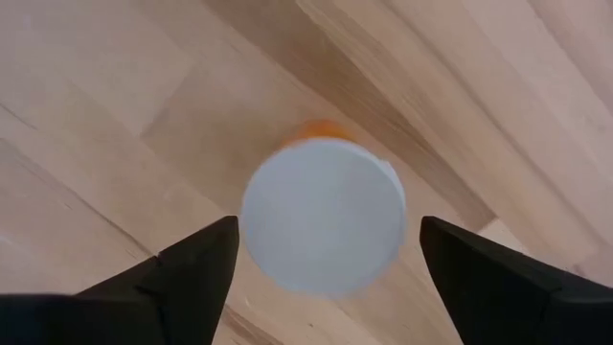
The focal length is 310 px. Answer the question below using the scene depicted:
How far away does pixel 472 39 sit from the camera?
0.421 feet

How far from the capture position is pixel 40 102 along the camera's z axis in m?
0.14

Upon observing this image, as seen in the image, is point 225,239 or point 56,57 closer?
point 225,239

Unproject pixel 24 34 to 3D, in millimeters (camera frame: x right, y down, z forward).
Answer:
(-122, -61, 134)

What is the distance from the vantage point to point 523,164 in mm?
143

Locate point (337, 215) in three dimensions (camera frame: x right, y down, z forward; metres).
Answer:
(0.009, 0.011, 0.082)

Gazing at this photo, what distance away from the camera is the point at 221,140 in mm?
145

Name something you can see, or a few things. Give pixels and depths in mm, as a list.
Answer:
- orange medicine bottle (322, 216): 82 mm

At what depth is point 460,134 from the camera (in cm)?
14.0

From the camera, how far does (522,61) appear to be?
5.12 inches

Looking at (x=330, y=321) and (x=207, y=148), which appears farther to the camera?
(x=330, y=321)

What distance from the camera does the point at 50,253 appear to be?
16.7cm

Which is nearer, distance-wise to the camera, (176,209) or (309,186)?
(309,186)

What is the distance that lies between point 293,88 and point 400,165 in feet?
0.20

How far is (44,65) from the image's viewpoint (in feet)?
0.45

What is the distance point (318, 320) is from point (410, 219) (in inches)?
3.02

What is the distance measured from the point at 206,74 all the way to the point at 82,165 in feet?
0.26
